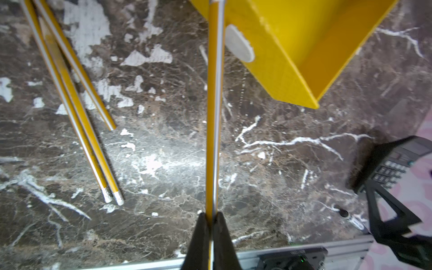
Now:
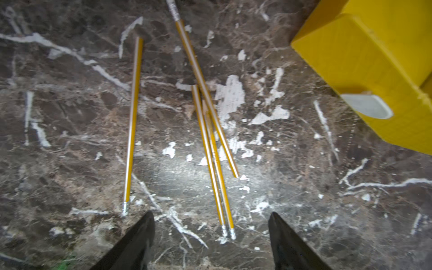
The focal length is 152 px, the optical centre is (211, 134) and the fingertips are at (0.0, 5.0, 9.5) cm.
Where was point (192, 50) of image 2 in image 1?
out of view
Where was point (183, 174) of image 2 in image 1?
[33, 126]
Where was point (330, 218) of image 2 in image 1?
[230, 177]
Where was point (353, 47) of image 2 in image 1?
out of view
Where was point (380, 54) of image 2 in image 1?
out of view
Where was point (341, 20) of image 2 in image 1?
out of view
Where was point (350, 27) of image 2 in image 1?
out of view
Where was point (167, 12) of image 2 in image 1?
out of view
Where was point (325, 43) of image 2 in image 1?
out of view
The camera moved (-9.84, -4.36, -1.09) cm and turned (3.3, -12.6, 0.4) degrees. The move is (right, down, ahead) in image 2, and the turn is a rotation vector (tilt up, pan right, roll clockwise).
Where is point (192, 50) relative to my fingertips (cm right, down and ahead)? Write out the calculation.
Same point in image 1: out of view, so can't triangulate
Depth ~ 15.4 cm
Right of the camera ~ -1.9 cm
Down from the camera ~ -8.0 cm
From the fingertips = (right, down, depth) - fingertips = (-1.9, -8.0, 15.4) - (0.0, 5.0, 9.5) = (-1.9, -13.0, 5.9) cm
Between the fingers? no
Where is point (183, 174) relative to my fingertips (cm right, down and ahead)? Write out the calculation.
Same point in image 1: (33, 126)
Lens distortion: small
Corrected for the turn = (33, 126) rotated by (-3.3, 12.6, -0.4) degrees = (97, 136)
Parallax in x = 97 - 183 = -86 px
Pixels from centre = 97 - 211 = -114 px
Depth = (focal length * move right - pixels from centre * move ahead) / parallax = (152 * (-9.84) - (-114) * (-1.09)) / (-86) = (-1495.68 - 124.26) / (-86) = -1619.94 / (-86) = 18.8 cm
Right of the camera ~ -3.4 cm
Down from the camera ~ 4.6 cm
From the fingertips = (right, down, depth) - fingertips = (-3.4, 4.6, 18.8) - (0.0, 5.0, 9.5) = (-3.4, -0.4, 9.3) cm
Between the fingers? no
